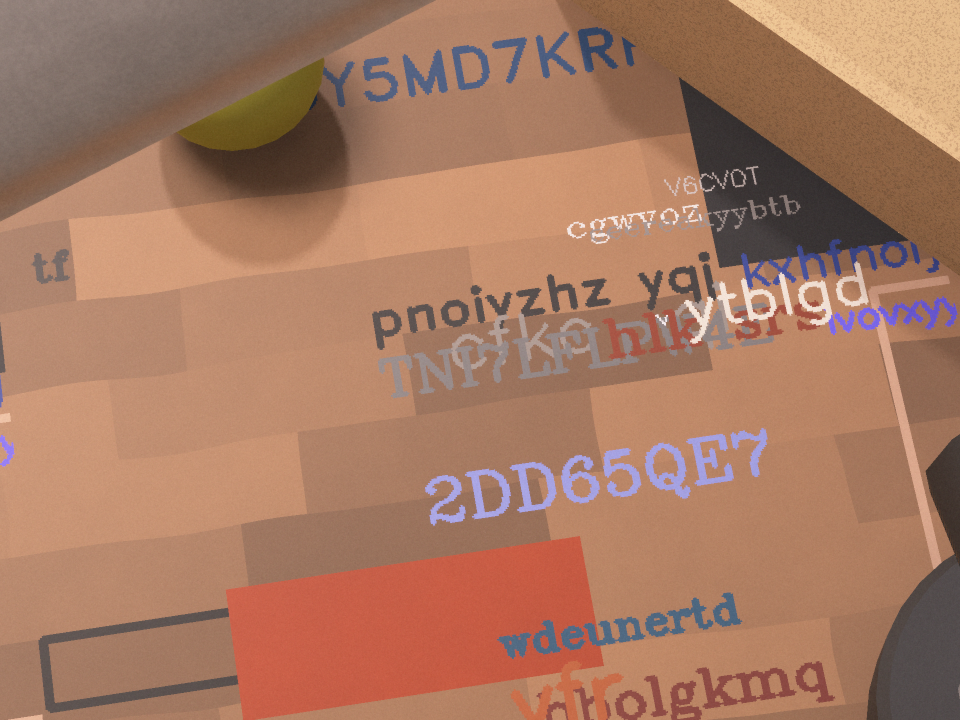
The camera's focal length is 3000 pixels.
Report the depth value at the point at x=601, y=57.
1.148 meters from the camera.

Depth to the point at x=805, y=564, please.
Estimated at 1.066 meters.

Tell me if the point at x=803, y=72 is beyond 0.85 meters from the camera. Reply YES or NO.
YES

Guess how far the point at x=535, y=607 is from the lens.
Its depth is about 1.059 meters.

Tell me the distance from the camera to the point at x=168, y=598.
1.060 meters.

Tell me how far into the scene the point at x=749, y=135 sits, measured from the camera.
1.135 meters from the camera.

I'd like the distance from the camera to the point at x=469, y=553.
It's about 1.067 meters away.

